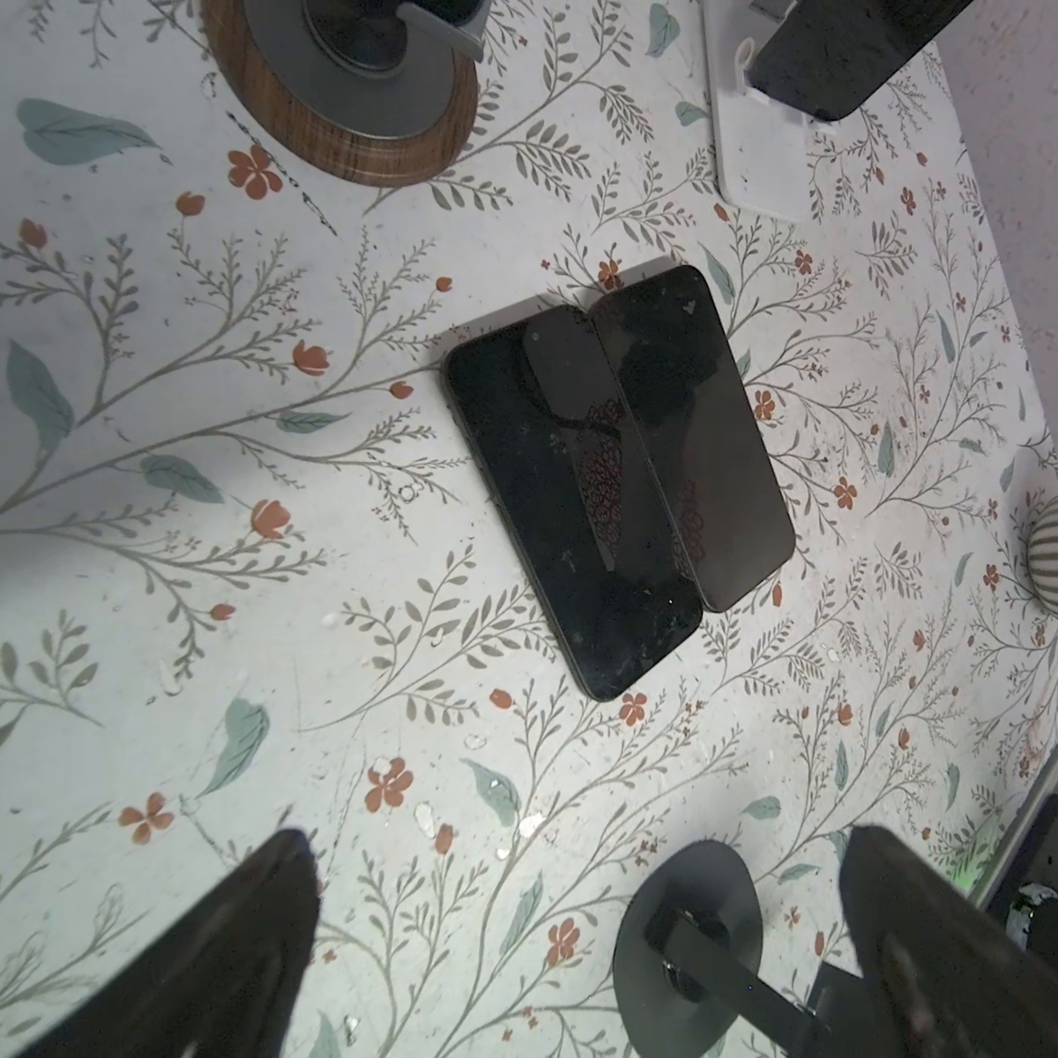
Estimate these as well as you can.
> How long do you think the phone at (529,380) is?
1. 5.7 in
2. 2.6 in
1.
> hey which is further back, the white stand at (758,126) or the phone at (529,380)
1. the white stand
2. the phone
1.
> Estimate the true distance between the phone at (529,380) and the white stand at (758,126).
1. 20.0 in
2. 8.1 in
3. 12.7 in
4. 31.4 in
2.
